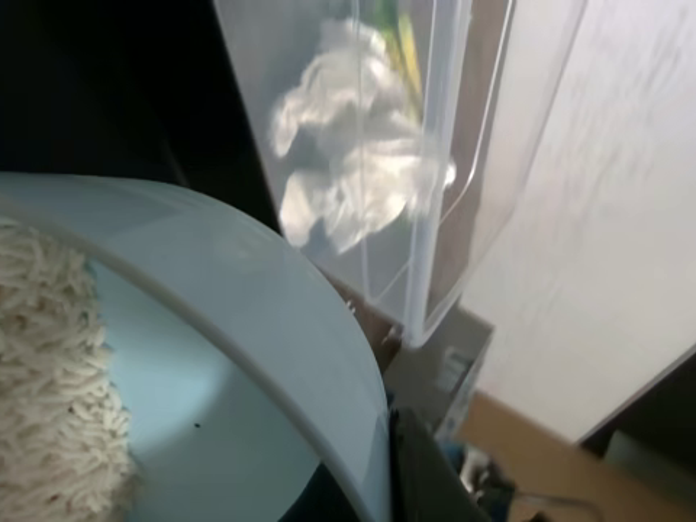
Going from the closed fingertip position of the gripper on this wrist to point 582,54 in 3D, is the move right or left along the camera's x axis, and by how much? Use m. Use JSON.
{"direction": "right", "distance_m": 0.224}

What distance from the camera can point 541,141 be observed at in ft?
1.79

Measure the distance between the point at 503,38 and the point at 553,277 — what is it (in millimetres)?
396

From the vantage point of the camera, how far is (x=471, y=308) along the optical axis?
0.92 m

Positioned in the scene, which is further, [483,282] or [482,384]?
[482,384]

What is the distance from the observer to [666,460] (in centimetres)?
98.0

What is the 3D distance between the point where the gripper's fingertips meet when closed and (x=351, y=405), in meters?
0.02

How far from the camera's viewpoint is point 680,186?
483 mm

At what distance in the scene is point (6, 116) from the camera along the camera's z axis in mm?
137

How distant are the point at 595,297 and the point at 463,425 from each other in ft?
1.95

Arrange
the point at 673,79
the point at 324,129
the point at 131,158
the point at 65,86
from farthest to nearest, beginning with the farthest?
the point at 673,79 > the point at 324,129 > the point at 131,158 > the point at 65,86

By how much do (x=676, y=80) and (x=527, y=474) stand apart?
956 mm

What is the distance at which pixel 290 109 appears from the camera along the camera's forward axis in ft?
0.65

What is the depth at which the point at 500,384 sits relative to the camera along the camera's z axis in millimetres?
1088

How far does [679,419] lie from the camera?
32.83 inches

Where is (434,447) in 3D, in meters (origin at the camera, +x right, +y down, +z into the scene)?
(0.014, 0.029, 0.073)

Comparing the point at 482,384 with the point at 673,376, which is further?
the point at 482,384

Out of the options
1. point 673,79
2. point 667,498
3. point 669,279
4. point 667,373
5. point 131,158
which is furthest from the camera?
point 667,498

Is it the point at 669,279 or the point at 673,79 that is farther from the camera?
the point at 669,279

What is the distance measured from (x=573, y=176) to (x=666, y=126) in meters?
0.12

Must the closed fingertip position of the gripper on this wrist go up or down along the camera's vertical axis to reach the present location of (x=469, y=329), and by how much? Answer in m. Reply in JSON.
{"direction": "down", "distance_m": 0.066}

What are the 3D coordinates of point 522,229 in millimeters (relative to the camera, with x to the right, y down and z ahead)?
(255, -46, 671)

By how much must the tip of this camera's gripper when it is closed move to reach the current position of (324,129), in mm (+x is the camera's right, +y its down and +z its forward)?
(-15, -89, 104)

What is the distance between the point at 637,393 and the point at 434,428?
0.47 meters

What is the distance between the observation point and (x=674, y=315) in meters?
0.63

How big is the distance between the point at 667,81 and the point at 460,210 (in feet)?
0.87

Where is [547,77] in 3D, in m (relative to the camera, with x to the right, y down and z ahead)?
(0.210, -0.194, 0.482)
